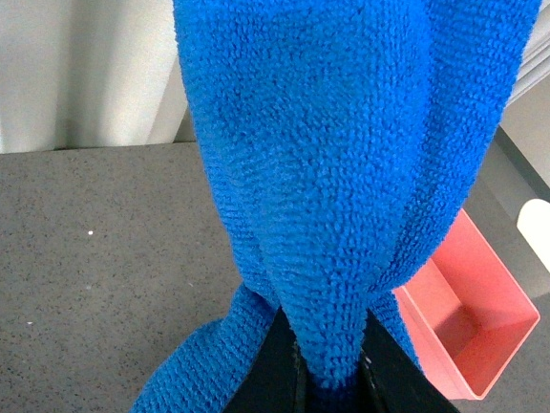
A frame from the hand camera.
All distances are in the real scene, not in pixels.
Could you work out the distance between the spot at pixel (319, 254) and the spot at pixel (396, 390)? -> I'd say 2.7 centimetres.
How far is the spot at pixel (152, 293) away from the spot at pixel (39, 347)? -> approx 11.8 centimetres
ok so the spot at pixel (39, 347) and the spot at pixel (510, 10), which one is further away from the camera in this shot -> The spot at pixel (39, 347), by depth.
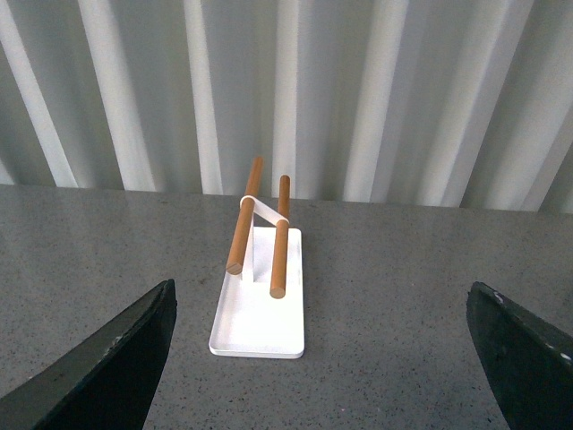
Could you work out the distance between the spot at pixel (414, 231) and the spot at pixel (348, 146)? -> I'd say 19.8 centimetres.
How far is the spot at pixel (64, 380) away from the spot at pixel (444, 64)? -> approx 67.5 centimetres
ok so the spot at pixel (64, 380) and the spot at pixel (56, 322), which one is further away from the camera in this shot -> The spot at pixel (56, 322), by depth.
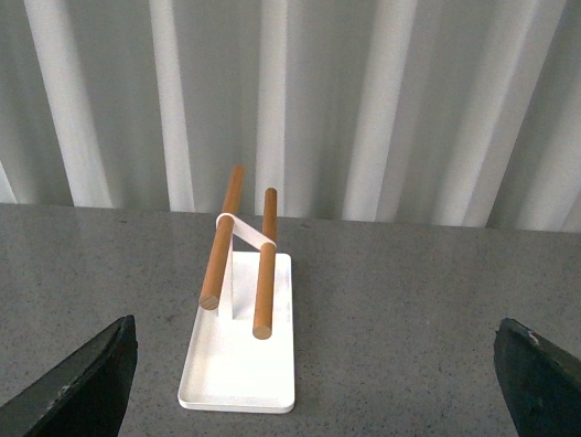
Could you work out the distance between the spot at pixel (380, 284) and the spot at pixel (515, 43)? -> I'd say 35.7 centimetres.
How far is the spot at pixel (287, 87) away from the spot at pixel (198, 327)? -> approx 34.1 centimetres
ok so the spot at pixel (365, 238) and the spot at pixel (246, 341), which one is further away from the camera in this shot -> The spot at pixel (365, 238), by depth.
